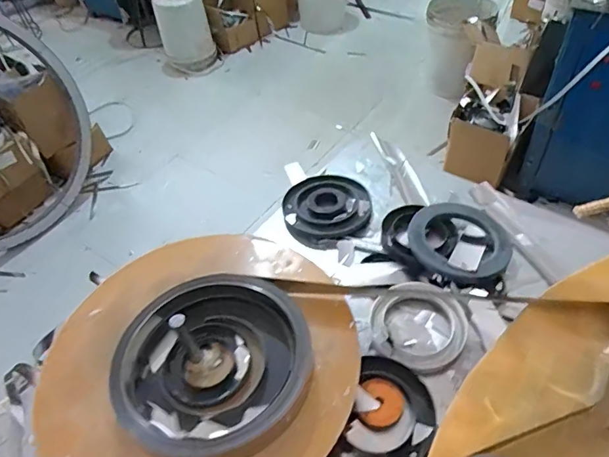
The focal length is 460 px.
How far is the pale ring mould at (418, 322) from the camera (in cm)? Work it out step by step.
Endpoints: (370, 328), (469, 328)
Physical size ≈ 13.7 cm
Size in pixels = 469 − 370 = 99 px
Distance from the camera = focal length × physical size ÷ size in pixels = 460 × 13.7 ÷ 99 = 63.7 cm
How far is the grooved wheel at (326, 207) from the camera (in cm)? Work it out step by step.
Endpoints: (282, 211), (372, 211)
Physical size ≈ 15.9 cm
Size in pixels = 372 − 282 = 90 px
Distance from the camera = focal length × physical size ÷ size in pixels = 460 × 15.9 ÷ 90 = 81.3 cm
